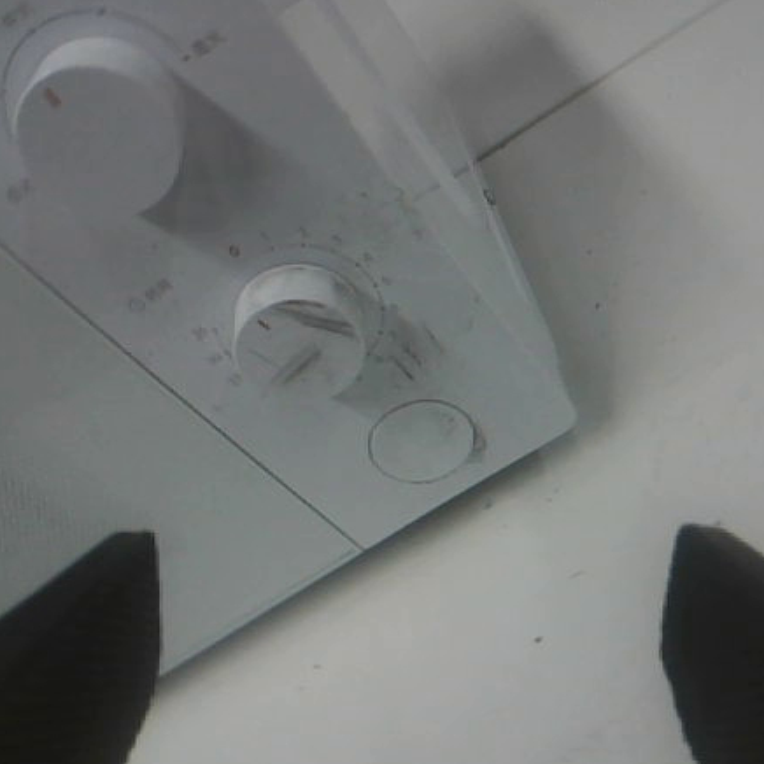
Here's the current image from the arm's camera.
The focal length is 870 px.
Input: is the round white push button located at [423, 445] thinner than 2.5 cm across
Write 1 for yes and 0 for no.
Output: 0
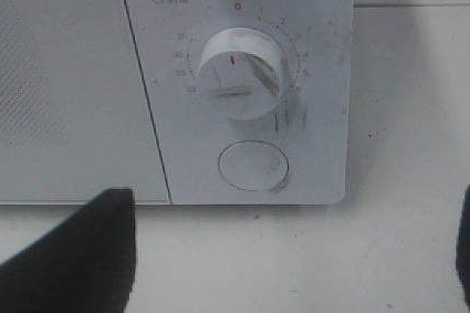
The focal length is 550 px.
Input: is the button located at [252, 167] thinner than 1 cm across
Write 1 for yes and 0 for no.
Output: 0
